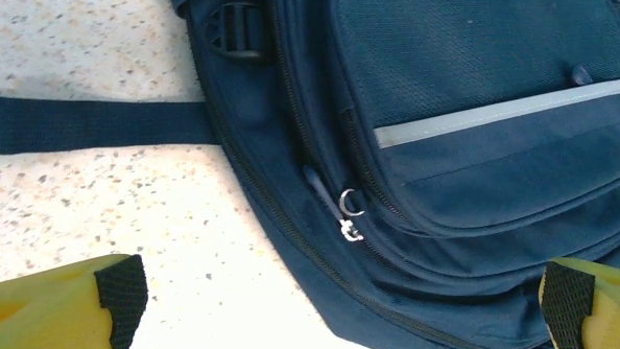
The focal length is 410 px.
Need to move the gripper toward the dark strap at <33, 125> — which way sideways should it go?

Left

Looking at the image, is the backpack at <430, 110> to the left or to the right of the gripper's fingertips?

Right

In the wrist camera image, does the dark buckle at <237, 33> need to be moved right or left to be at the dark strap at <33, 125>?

Left

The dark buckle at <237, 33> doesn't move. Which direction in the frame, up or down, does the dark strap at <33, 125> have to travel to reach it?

Up

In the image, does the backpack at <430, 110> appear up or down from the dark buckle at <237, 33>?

Down

